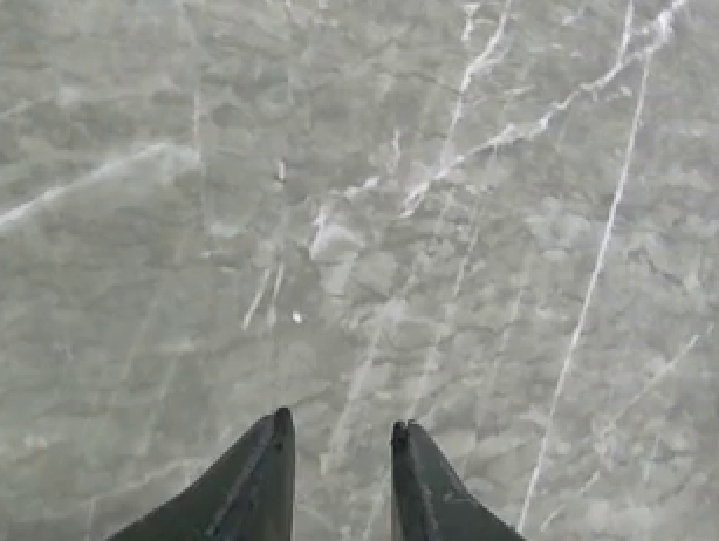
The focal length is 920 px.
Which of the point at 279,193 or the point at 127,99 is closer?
the point at 127,99

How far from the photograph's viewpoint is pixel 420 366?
1.241ft

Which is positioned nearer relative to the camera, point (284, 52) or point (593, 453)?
point (284, 52)

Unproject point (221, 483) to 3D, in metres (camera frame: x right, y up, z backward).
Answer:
(-0.017, -0.026, -0.113)

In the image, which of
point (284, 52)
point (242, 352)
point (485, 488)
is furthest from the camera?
point (485, 488)

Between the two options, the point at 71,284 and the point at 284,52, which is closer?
the point at 71,284

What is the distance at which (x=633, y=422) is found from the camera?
0.45 m

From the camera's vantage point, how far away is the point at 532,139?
431 millimetres

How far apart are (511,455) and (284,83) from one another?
18.6 centimetres

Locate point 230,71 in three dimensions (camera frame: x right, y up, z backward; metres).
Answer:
(-0.047, 0.073, -0.345)

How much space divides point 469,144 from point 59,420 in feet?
0.69

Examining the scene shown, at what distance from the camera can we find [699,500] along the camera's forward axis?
1.546ft

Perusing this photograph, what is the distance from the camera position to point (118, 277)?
1.021ft

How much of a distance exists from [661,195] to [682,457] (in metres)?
0.14

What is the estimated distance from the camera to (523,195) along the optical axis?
0.42 m

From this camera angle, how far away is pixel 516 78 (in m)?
0.43

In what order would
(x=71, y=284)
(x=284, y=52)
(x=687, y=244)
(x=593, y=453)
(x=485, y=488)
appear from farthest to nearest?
(x=687, y=244) > (x=593, y=453) > (x=485, y=488) > (x=284, y=52) > (x=71, y=284)

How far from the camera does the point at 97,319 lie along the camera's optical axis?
30.5 cm

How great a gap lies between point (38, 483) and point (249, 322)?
92 mm

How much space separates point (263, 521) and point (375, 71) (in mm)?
287

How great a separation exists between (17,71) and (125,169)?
4.5cm

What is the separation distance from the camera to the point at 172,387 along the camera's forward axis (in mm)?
317

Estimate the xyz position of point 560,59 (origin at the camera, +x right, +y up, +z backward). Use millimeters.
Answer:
(98, 102, -449)
